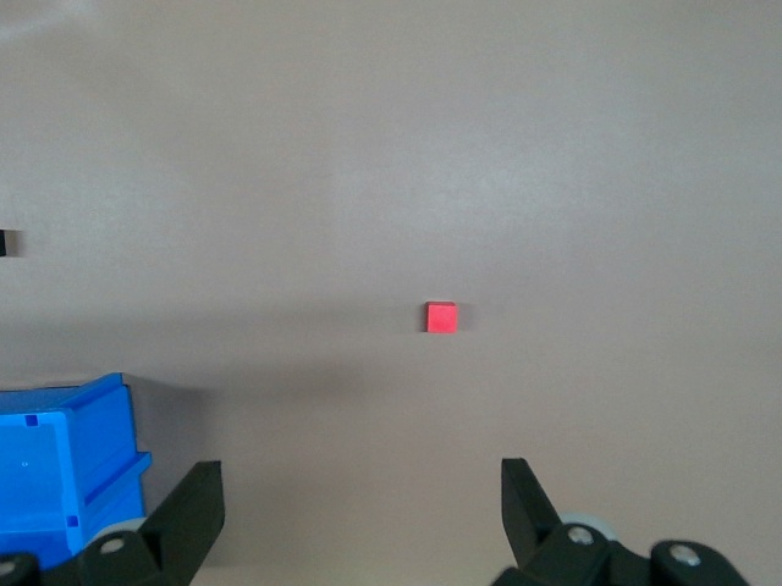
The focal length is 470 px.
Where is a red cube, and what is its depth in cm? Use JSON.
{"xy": [441, 318], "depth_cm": 59.6}
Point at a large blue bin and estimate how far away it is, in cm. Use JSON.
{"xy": [73, 427], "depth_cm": 50.7}
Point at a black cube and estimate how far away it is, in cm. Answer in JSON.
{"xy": [0, 243], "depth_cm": 62.2}
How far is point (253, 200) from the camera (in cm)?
61.4
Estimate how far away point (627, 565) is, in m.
0.10
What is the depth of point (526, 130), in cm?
59.7
